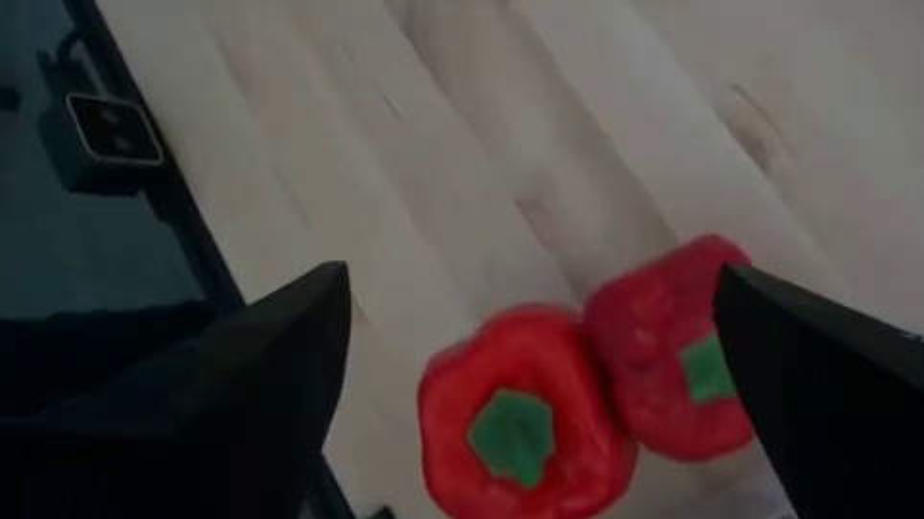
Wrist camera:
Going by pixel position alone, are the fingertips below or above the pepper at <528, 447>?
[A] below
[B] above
B
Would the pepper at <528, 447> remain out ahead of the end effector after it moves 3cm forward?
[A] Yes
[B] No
A
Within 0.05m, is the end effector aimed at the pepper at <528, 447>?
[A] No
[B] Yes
A
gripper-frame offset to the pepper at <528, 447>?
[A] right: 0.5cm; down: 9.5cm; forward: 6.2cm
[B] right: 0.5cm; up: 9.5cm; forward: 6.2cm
A
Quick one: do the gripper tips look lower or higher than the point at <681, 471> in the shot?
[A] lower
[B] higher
B
